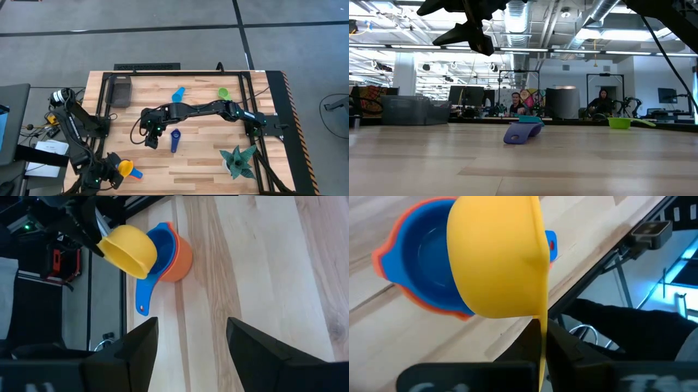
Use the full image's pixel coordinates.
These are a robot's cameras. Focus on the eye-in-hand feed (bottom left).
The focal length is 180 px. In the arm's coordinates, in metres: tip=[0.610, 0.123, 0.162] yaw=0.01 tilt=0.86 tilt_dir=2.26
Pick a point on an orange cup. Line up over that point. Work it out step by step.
Orange cup: at (183, 258)
Where the gripper would land: (255, 335)
Offset right in the image ≈ -0.080 m
Offset up in the image ≈ 0.115 m
Image right, in the arm's axes = (cos(yaw), sin(yaw)) = (cos(0.01), sin(0.01)) = (1.000, 0.010)
Image up, in the arm's axes = (-sin(yaw), cos(yaw)) = (-0.010, 1.000)
Move = offset right · image right + offset up · image up = -0.080 · (1.000, 0.010) + 0.115 · (-0.010, 1.000) = (-0.081, 0.114) m
Target = tip + move = (0.610, 0.123) + (-0.081, 0.114) = (0.529, 0.237) m
Length of the move = √((-0.081)² + 0.114²) = 0.140 m
Lined up to begin with (within 0.02 m)? 0.140 ≥ 0.02, so no
